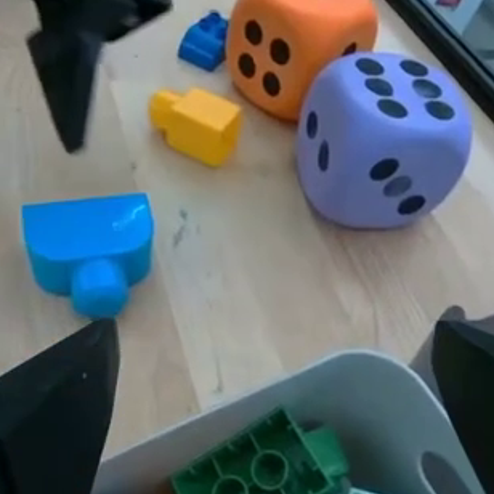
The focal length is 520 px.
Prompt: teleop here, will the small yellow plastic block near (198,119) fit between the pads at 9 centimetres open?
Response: Yes.

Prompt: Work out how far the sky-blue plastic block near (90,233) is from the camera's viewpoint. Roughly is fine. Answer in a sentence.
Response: It's 25 centimetres away.

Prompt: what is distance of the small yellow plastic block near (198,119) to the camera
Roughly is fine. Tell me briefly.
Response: Close to 32 centimetres.

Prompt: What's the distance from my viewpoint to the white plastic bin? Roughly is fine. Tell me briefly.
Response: Close to 19 centimetres.

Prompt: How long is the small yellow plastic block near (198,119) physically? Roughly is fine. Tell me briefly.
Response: Roughly 6 centimetres.

